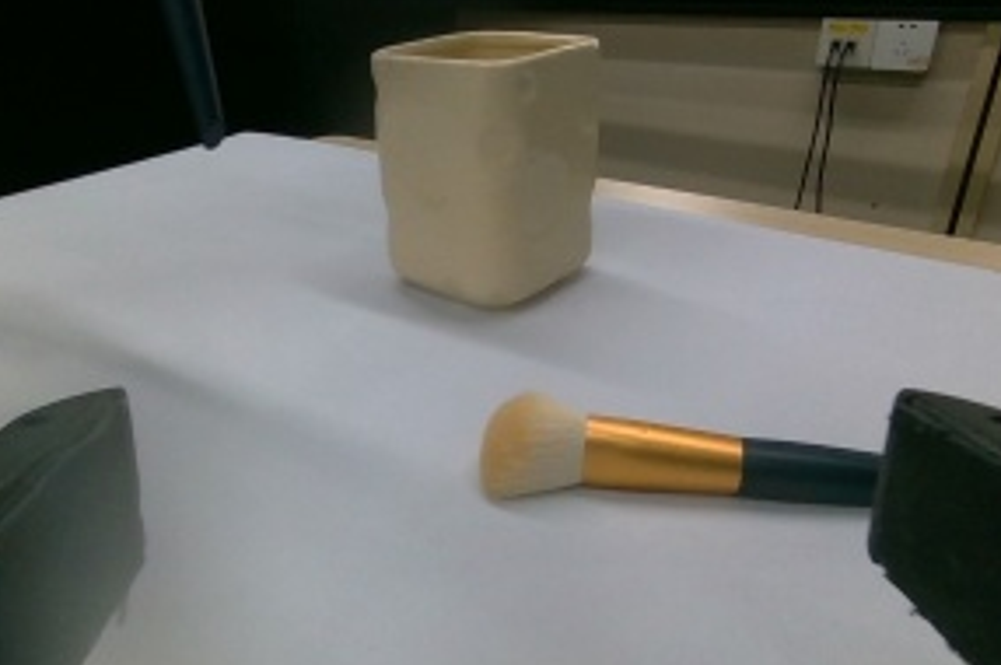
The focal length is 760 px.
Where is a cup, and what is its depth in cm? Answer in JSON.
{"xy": [488, 162], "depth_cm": 30.8}
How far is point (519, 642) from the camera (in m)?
0.19
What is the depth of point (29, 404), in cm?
30.5
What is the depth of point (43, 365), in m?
0.33
